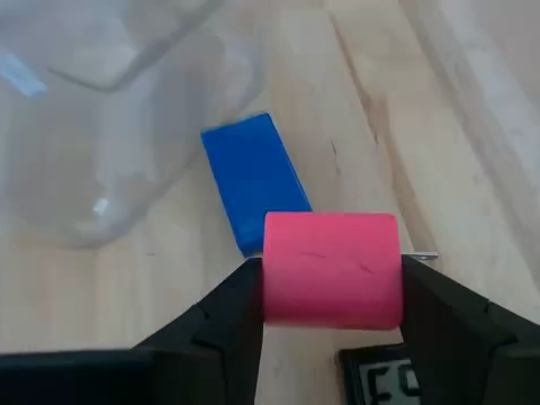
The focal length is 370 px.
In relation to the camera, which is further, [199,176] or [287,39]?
[287,39]

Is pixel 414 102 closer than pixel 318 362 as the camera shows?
No

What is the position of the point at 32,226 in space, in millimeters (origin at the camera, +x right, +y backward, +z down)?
(-112, -178, 11)

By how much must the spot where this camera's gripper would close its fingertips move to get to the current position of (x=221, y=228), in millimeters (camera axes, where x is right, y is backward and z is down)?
(-40, -64, -8)

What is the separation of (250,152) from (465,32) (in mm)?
165

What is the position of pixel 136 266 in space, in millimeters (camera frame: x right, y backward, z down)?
(-60, -167, 29)

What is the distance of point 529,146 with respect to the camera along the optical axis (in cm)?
18.4

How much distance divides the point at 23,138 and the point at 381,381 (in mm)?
210

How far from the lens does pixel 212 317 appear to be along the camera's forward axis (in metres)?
0.070

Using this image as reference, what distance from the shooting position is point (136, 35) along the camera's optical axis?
231mm

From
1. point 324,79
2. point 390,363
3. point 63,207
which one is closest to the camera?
point 390,363

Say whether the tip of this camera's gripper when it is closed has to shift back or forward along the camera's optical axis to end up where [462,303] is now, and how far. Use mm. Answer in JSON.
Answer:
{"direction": "back", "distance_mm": 37}

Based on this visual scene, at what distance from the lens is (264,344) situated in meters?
0.150

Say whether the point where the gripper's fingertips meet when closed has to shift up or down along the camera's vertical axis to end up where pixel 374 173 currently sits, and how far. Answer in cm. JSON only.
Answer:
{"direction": "up", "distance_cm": 3.5}

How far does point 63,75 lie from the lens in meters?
0.218

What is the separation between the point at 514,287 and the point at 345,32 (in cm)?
17.2

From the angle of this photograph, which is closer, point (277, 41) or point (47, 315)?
point (47, 315)

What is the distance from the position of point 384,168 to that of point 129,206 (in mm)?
127

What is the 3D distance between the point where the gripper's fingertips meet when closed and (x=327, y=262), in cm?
0.9

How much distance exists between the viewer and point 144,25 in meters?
0.235

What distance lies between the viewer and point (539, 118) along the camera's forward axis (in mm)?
191

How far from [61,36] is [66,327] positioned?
17.9cm

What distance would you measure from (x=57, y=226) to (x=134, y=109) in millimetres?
73

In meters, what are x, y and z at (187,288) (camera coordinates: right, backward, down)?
(-0.036, -0.161, 0.038)

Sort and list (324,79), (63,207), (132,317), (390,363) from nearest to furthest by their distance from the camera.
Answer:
(390,363)
(132,317)
(63,207)
(324,79)

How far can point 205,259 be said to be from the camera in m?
0.167

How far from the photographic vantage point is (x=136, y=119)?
202 millimetres
